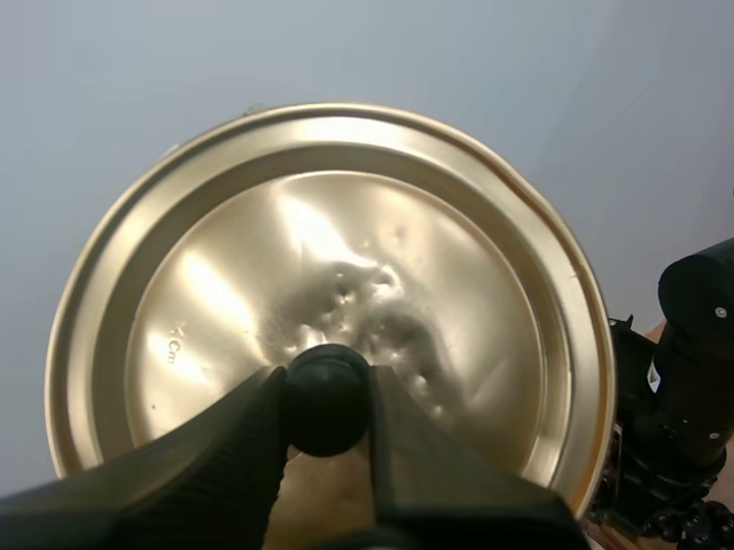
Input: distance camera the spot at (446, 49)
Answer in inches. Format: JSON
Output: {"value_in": 14.4}
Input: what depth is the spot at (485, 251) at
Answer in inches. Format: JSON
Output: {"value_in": 5.8}
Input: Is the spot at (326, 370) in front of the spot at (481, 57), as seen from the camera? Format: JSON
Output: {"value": true}
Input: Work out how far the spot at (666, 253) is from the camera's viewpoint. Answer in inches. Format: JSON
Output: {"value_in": 22.5}
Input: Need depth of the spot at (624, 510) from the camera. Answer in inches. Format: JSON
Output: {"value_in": 12.9}
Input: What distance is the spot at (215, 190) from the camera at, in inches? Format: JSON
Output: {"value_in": 5.8}
